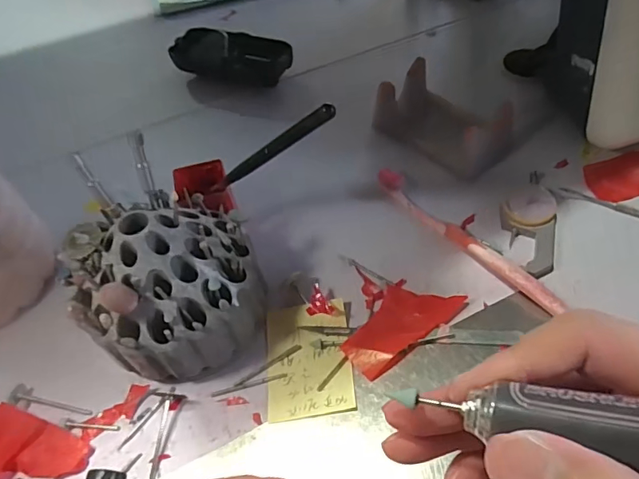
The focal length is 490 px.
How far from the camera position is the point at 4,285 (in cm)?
32.6

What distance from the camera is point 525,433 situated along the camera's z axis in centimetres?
12.1

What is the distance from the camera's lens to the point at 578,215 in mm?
344

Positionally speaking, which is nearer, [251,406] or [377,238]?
[251,406]

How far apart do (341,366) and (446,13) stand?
0.43m

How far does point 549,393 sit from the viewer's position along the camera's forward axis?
129 mm

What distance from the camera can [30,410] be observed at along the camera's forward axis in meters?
0.30

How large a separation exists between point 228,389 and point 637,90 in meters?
0.35

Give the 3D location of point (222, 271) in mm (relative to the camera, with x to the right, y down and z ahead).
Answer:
(-53, 19, 281)

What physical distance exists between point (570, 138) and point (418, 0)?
0.27 m

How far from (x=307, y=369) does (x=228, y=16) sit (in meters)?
0.44

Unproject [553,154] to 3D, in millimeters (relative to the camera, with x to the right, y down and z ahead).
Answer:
(192, -69, 387)

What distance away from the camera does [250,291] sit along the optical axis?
0.29 metres

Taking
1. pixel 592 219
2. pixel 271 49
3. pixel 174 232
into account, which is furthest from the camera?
pixel 271 49

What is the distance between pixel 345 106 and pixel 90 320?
0.28 m

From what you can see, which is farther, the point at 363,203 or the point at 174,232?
the point at 363,203

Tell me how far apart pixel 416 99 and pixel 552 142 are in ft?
0.39

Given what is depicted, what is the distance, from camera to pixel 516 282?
12.03 inches

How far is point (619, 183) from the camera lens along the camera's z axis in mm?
358

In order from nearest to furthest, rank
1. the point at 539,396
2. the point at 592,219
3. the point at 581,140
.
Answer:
the point at 539,396
the point at 592,219
the point at 581,140

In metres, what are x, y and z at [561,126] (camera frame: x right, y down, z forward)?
(0.202, -0.093, 0.396)

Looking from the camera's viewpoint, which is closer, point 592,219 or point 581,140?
point 592,219

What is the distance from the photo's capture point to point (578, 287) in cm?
31.0
